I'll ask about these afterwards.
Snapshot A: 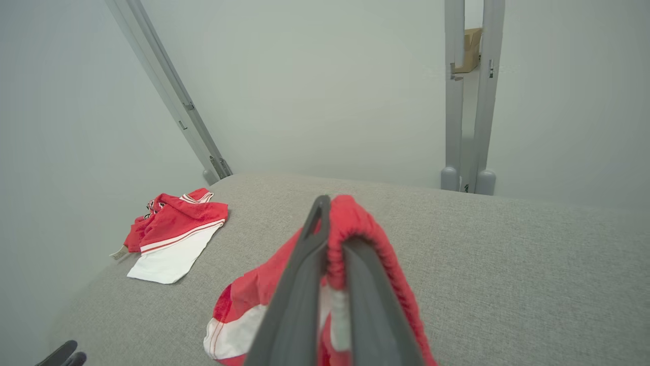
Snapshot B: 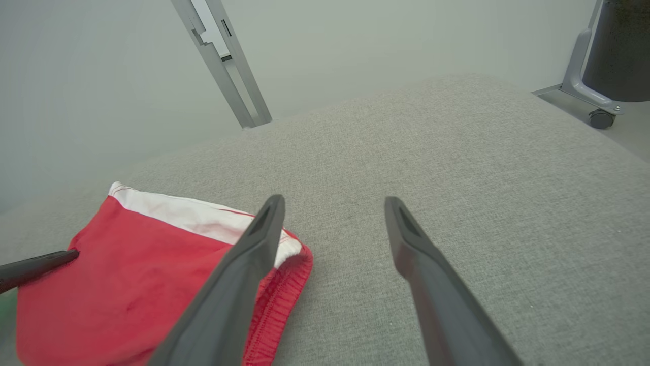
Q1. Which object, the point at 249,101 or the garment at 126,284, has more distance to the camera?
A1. point at 249,101

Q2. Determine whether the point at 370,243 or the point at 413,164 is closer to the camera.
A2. point at 370,243

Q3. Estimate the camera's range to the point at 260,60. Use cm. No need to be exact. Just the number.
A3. 62

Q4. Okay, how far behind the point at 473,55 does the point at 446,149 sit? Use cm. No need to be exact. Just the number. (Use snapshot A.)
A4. 14

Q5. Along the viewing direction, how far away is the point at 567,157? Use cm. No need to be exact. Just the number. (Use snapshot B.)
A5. 22

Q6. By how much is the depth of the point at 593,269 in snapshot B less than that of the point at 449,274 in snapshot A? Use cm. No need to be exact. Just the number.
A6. 13

